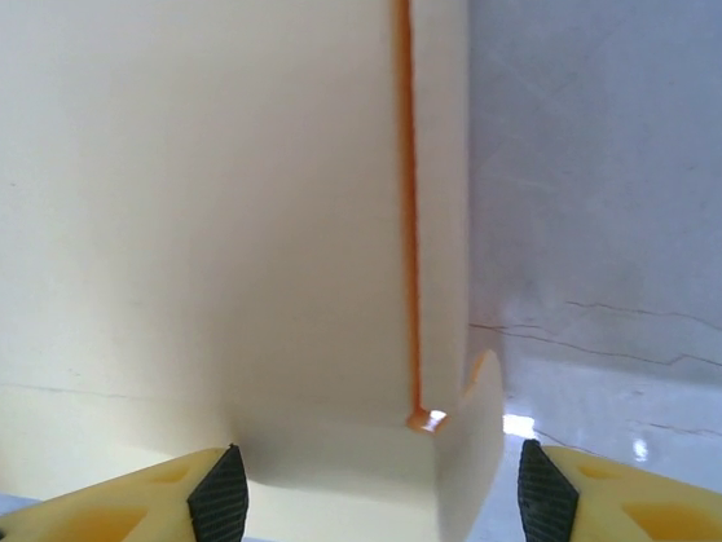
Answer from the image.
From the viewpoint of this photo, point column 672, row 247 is 9.7 centimetres away.
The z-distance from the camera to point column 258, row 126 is 7.6 centimetres.
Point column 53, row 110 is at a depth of 8.7 centimetres.
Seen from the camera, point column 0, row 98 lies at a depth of 9.1 centimetres.
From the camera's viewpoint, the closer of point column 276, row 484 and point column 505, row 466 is point column 276, row 484.
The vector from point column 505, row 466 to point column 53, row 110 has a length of 12.0 centimetres.
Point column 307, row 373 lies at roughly 8.4 centimetres from the camera.
